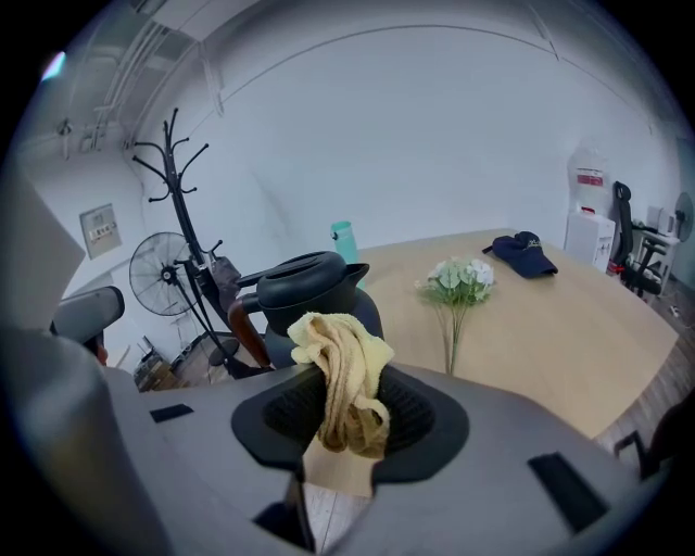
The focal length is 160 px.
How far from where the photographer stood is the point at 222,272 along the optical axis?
64.6cm

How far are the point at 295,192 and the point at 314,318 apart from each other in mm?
1106

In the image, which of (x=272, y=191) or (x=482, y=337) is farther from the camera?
(x=272, y=191)

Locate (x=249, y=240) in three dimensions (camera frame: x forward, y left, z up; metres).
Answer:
(1.176, 0.809, 0.312)

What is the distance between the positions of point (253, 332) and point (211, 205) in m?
1.545

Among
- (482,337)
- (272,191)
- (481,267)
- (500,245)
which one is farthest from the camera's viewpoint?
(272,191)

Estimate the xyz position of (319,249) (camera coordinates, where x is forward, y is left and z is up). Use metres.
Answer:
(1.129, 0.217, 0.213)

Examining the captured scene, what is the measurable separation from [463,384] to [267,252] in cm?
136.4

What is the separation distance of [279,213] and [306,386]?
1.194 meters

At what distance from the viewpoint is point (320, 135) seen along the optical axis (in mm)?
790

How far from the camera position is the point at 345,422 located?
88mm

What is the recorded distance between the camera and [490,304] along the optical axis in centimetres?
32.3

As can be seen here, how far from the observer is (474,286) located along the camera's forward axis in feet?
1.012

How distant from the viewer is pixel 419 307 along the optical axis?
1.283ft

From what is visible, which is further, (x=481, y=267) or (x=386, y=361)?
(x=481, y=267)

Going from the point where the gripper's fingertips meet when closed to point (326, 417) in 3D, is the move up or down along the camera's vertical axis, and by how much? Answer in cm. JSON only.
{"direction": "down", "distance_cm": 3.7}

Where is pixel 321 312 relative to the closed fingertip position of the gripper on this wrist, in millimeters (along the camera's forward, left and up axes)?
(25, 17, 27)

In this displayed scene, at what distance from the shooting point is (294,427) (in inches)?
2.70

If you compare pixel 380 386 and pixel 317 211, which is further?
pixel 317 211

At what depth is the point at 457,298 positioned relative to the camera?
1.115 feet

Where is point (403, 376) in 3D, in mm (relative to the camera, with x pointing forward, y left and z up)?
(84, -30, -55)

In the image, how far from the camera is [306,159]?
86.6 cm

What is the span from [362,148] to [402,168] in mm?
260

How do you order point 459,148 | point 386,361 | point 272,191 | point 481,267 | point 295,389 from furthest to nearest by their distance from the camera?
point 272,191 → point 459,148 → point 481,267 → point 386,361 → point 295,389

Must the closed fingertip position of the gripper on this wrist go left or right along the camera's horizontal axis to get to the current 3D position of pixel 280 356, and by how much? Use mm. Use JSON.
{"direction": "left", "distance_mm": 59}

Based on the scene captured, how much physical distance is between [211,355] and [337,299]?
8.004 ft

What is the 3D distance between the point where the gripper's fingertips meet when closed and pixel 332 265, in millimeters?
74
